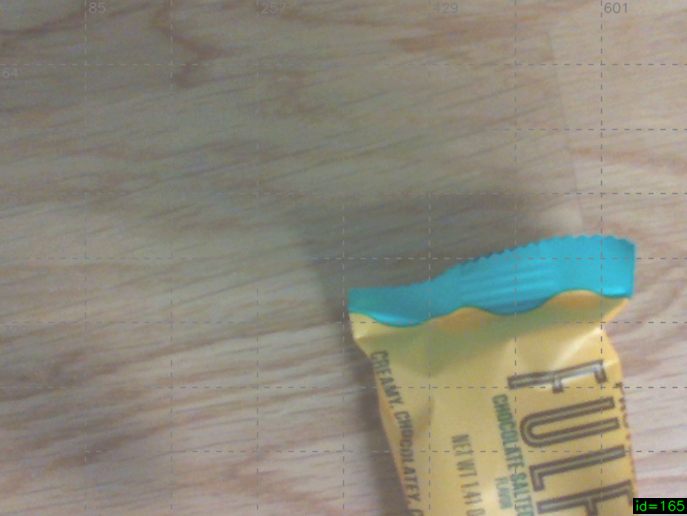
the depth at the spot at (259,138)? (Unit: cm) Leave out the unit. 18.5
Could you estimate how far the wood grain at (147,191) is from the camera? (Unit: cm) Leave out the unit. 18.3
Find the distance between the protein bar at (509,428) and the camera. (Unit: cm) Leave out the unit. 16.0
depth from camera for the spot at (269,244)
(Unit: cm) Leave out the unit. 18.4
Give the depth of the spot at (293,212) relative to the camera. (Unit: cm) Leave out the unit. 18.5
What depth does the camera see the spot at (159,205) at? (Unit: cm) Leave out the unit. 18.3
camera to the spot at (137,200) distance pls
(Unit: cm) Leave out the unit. 18.3
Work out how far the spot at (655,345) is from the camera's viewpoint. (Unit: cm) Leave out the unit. 18.9
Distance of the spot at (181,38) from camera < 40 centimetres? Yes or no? yes
